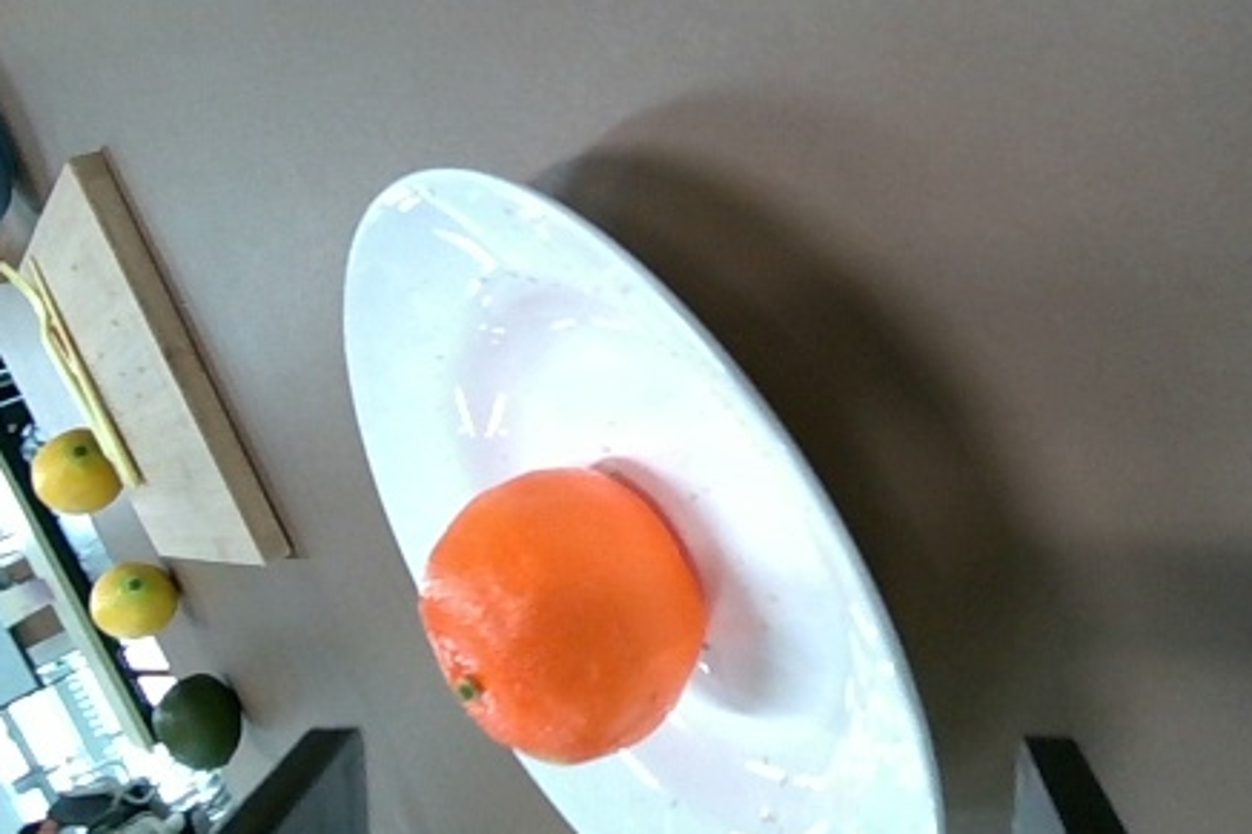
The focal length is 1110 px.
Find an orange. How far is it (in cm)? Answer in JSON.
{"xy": [560, 597], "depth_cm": 25.5}
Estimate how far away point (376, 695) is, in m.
0.601
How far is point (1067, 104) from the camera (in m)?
0.164
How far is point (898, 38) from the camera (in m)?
0.181
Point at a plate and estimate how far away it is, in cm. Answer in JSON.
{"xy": [517, 345], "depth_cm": 29.3}
